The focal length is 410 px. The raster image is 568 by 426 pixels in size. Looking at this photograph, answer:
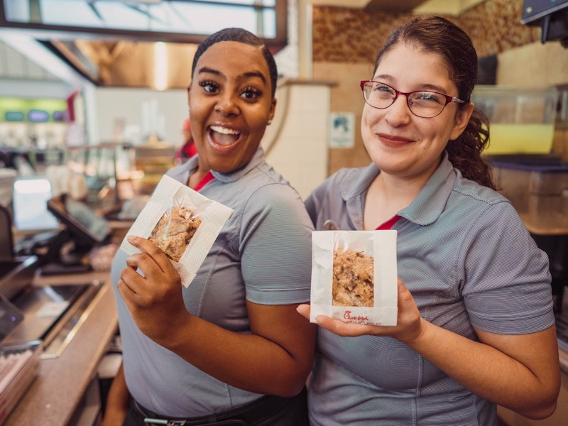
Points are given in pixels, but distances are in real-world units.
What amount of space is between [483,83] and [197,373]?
263cm

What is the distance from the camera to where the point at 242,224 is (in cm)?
91

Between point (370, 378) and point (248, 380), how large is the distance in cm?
28

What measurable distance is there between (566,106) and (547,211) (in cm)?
78

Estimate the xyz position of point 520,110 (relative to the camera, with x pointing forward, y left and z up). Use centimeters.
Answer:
(231, -136, 59)

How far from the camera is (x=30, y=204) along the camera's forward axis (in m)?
2.63

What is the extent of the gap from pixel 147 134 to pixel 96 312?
3700 millimetres

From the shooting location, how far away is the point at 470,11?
325 cm

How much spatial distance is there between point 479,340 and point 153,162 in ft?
11.2

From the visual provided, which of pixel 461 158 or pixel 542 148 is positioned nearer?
pixel 461 158

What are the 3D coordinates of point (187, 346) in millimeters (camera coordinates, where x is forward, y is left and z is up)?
(809, 190, -262)

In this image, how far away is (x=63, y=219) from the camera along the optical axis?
2.10 m

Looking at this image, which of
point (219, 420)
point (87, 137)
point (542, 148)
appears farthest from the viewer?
point (87, 137)

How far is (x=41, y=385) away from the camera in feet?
3.95

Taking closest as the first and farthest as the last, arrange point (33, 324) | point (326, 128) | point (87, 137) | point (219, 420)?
1. point (219, 420)
2. point (33, 324)
3. point (326, 128)
4. point (87, 137)

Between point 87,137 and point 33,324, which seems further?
point 87,137

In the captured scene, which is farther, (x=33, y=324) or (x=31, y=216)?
(x=31, y=216)

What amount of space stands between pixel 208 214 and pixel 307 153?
2960mm

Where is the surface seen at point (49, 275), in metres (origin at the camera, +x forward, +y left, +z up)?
(2.07, 1.17, -0.31)

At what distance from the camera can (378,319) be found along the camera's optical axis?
695 mm

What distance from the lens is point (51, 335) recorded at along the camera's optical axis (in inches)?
57.7

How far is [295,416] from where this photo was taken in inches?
42.0

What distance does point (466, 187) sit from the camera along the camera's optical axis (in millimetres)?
925
